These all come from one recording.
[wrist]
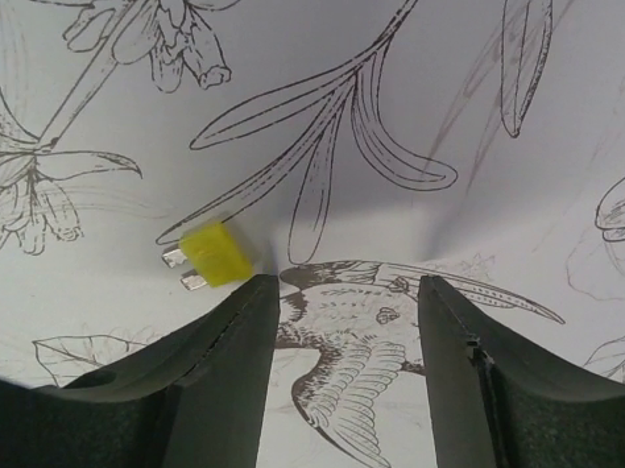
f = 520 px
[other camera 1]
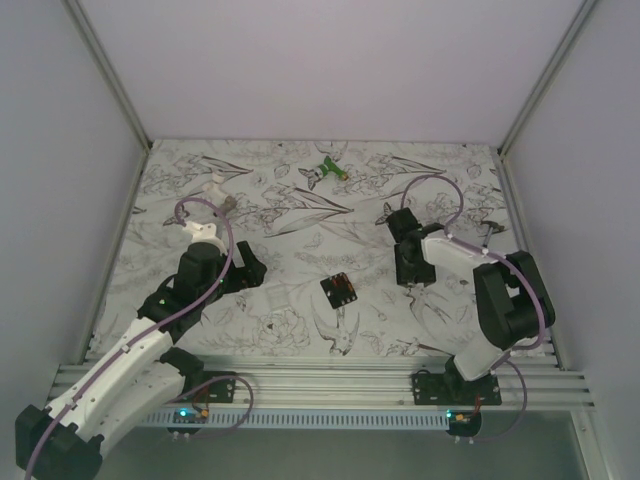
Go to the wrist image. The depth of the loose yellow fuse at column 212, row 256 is 143 mm.
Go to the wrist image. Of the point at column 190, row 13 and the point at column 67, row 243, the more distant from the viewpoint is the point at column 67, row 243.
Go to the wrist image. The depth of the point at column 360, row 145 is 131 mm.
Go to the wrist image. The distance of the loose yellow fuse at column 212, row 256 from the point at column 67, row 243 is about 36 mm.
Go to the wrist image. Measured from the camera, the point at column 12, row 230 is 131 mm away.
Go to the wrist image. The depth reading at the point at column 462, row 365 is 94 mm.
